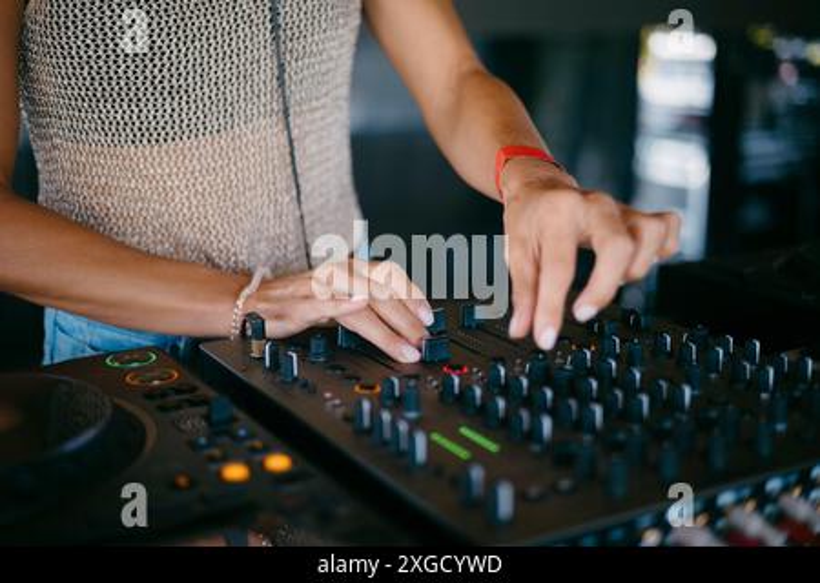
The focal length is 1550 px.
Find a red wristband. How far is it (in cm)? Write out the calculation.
Location: (518, 153)
Opposite edges: (496, 166), (545, 152)
Apparent span = √((545 − 496)² + (166 − 152)²) = 51 px
Actual span ≈ 5.0 cm
Depth = focal length × actual span / apparent span = 1550 × 5.0 / 51 = 152.0 cm
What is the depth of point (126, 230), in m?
1.59
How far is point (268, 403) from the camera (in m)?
1.19
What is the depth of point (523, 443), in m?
1.10
